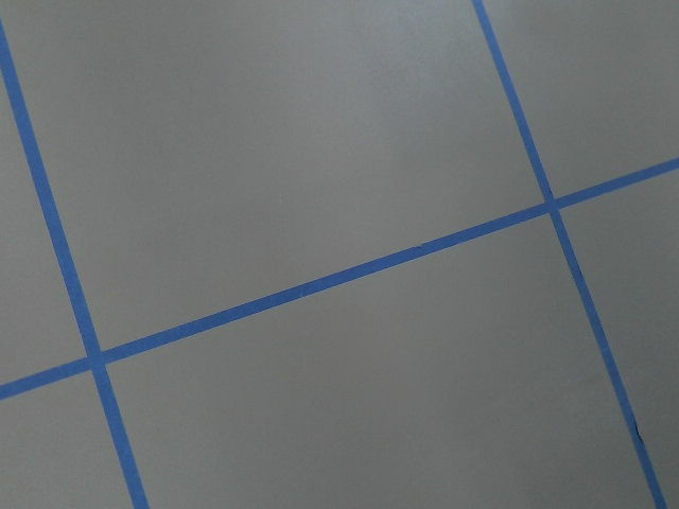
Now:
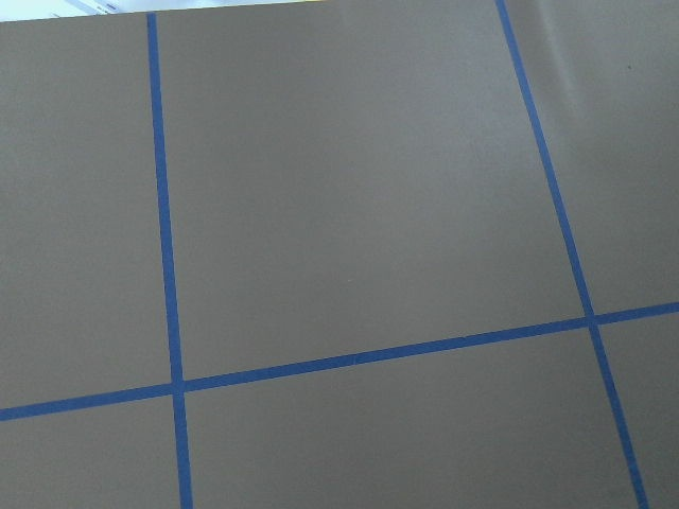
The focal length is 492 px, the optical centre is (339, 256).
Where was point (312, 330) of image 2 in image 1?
[246, 266]
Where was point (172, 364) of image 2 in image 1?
[83, 334]
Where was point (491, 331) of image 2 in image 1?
[448, 234]
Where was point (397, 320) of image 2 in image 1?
[342, 239]
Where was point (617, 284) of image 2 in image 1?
[575, 161]
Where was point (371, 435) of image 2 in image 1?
[333, 370]
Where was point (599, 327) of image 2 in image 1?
[561, 211]
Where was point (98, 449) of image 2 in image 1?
[13, 448]
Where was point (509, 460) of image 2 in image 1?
[482, 368]
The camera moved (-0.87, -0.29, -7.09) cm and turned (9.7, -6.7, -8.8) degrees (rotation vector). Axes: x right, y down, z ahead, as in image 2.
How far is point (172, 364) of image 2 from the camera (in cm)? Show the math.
In image 1: (83, 334)
Lens distortion: small
Without the rotation = (83, 334) rotated by (-9.7, 6.7, 8.8) degrees = (130, 380)
Disparity in x = 130 - 172 = -42 px
Pixels from centre = 130 - 339 = -209 px
Depth = (focal length * move right - pixels from centre * move ahead) / disparity = (492 * (-0.87) - (-209) * (-7.09)) / (-42) = (-428.04 - 1481.81) / (-42) = -1909.85 / (-42) = 45.5 cm
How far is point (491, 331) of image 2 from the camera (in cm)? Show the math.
In image 1: (448, 234)
Lens distortion: small
Without the rotation = (448, 234) rotated by (-9.7, 6.7, 8.8) degrees = (507, 340)
Disparity in x = 507 - 491 = 16 px
Pixels from centre = 507 - 339 = 168 px
Depth = (focal length * move right - pixels from centre * move ahead) / disparity = (492 * (-0.87) - 168 * (-7.09)) / 16 = (-428.04 - (-1191.12)) / 16 = 763.08 / 16 = 47.7 cm
